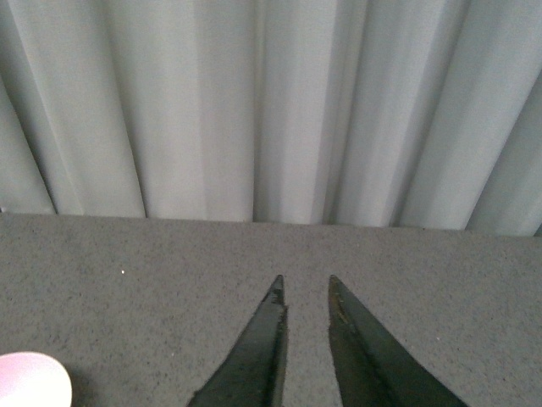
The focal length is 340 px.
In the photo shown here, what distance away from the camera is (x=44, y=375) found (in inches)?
11.91

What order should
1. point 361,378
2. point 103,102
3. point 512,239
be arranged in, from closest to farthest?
point 361,378
point 103,102
point 512,239

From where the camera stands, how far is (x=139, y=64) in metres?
0.43

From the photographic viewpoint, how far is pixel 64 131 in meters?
0.44

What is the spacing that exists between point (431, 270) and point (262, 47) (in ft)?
1.26

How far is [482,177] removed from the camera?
51.0 cm

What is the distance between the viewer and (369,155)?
0.52 m

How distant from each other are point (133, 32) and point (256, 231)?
31.8 centimetres

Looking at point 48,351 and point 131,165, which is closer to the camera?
point 48,351

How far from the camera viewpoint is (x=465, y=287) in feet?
1.49

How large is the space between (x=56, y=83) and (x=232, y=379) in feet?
1.52

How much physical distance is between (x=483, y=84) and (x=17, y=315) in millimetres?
654

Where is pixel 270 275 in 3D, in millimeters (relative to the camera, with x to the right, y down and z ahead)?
(-1, 92, 461)

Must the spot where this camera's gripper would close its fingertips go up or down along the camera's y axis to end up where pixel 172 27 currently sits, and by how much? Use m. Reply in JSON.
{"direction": "up", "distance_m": 0.232}

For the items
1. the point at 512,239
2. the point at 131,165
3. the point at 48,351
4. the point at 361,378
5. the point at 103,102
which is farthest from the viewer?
the point at 512,239

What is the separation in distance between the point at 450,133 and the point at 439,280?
0.715 ft

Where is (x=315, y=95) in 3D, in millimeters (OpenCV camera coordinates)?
(57, -145, 435)

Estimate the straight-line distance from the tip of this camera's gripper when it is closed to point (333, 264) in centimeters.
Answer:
39.4

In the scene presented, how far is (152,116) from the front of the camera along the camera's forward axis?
18.24 inches

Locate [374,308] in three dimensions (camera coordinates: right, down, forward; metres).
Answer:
(0.128, 0.125, 0.419)

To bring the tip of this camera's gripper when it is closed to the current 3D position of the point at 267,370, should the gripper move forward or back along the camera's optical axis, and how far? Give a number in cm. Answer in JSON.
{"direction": "back", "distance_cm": 3.6}

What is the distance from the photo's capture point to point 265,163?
530 mm

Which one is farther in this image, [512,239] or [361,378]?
[512,239]

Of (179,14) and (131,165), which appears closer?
(179,14)

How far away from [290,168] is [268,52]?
0.16 m

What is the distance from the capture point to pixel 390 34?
41.8cm

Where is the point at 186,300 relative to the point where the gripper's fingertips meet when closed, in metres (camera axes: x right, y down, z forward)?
(-0.113, 0.093, 0.318)
